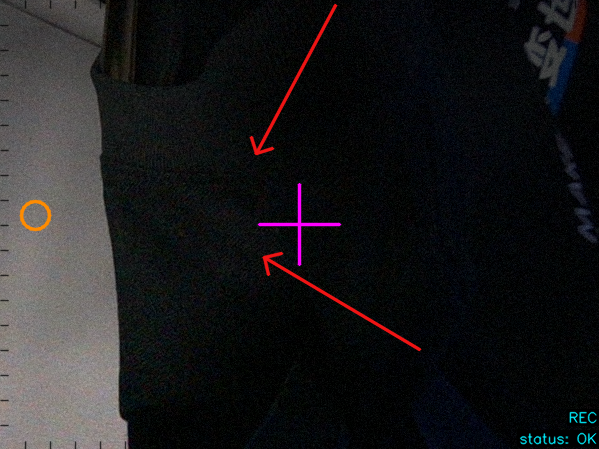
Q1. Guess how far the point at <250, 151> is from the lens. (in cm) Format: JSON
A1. {"estimate_cm": 8.4}

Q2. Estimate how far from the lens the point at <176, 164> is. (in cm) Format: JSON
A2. {"estimate_cm": 10.4}

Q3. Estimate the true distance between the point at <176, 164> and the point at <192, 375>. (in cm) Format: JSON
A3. {"estimate_cm": 4.3}

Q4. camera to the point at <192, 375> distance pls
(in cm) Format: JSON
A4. {"estimate_cm": 11.0}

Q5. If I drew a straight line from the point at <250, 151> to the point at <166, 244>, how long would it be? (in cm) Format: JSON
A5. {"estimate_cm": 3.7}

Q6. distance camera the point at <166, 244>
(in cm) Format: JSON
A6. {"estimate_cm": 11.1}

